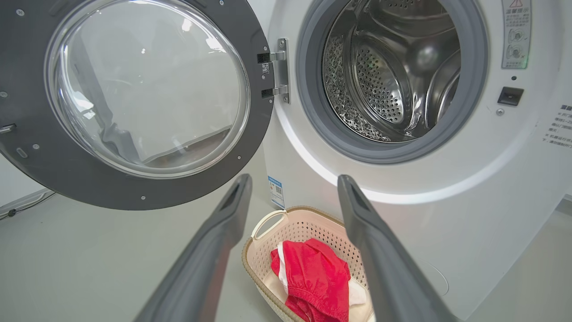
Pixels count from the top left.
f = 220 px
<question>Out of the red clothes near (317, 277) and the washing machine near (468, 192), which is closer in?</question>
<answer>The washing machine</answer>
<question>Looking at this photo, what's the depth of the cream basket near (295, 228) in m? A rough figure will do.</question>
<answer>0.57 meters</answer>
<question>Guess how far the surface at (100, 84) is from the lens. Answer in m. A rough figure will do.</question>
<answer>0.30 meters</answer>
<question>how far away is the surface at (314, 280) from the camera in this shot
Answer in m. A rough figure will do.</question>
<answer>0.44 meters</answer>
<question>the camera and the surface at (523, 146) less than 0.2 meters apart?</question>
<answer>No</answer>
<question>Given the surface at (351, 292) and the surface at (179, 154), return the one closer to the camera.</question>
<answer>The surface at (179, 154)</answer>
